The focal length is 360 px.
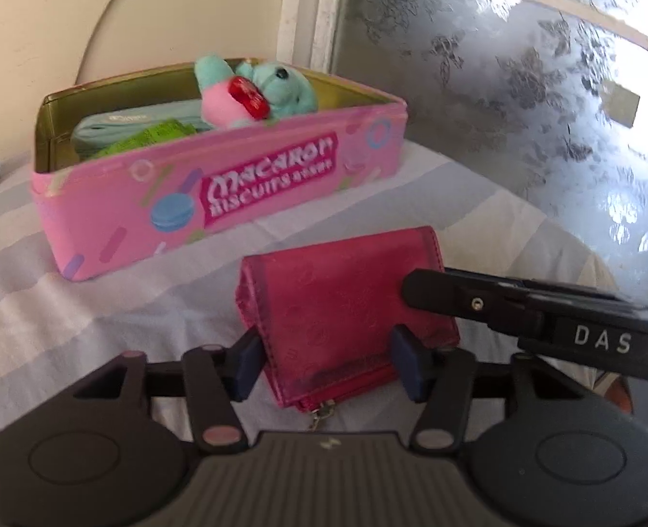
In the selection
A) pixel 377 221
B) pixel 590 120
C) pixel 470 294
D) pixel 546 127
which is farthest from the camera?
pixel 546 127

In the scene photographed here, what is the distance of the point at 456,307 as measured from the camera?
144 millimetres

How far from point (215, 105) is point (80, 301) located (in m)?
0.17

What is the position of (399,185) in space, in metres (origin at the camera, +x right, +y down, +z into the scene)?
(0.067, -0.069, 0.314)

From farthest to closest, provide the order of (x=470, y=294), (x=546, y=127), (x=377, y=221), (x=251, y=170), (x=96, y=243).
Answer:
1. (x=546, y=127)
2. (x=377, y=221)
3. (x=251, y=170)
4. (x=96, y=243)
5. (x=470, y=294)

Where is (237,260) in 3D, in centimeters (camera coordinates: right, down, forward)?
(-5.3, -0.2, 21.6)

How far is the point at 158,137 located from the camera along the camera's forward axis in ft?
0.77

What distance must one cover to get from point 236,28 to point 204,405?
58.8 cm

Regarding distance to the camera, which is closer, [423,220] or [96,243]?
[96,243]

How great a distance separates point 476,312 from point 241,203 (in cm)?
16.2

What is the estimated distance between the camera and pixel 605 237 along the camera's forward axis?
388 mm

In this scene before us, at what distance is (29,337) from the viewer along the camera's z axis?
0.15m

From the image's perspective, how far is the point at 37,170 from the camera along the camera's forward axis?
0.15m

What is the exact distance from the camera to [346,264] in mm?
150

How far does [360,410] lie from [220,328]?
80 mm

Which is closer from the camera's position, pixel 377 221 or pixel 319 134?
pixel 319 134

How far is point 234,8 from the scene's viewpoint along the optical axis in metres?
0.45

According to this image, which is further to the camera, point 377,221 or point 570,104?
point 570,104

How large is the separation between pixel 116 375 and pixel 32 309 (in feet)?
0.45

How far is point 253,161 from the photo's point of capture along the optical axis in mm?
219

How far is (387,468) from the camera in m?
0.05

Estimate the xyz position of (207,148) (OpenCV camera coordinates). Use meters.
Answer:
(-0.067, -0.065, 0.193)

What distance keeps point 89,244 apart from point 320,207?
0.540 ft
